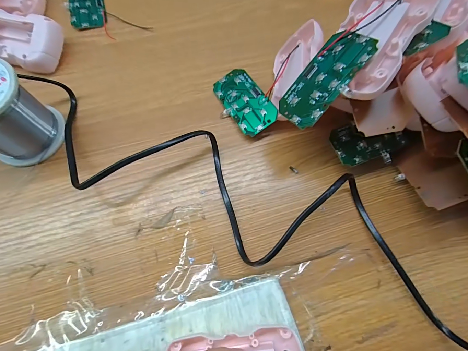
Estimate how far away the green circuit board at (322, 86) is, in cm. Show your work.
Endpoints: (362, 34), (288, 120)
True span ≈ 8.2 cm
Span in pixels = √((362 - 288)² + (120 - 34)²) = 113 px
Focal length ≈ 250 px
Distance from the camera = focal length · true span / span in pixels = 250 · 8.2 / 113 = 18.1 cm
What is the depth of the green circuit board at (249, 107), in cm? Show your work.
Endpoints: (222, 77), (266, 128)
True span ≈ 6.5 cm
Span in pixels = √((266 - 222)² + (128 - 77)²) = 67 px
Distance from the camera = focal length · true span / span in pixels = 250 · 6.5 / 67 = 24.3 cm
